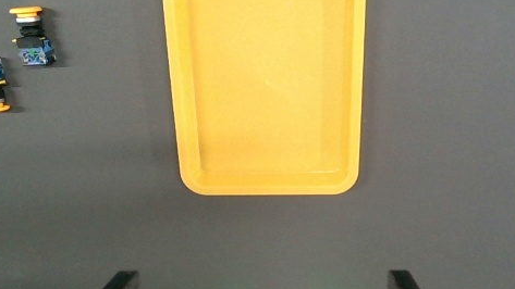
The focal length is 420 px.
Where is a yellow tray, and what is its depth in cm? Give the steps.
Position in the image: (265, 32)
Opposite edges: (170, 76), (362, 76)
Size in pixels = 362 - 170 = 192 px
Physical size ≈ 26.7 cm
Depth = focal length · physical size / size in pixels = 420 · 26.7 / 192 = 58.4 cm
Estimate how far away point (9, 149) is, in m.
0.657
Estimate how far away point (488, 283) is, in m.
0.715
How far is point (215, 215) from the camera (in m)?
0.685
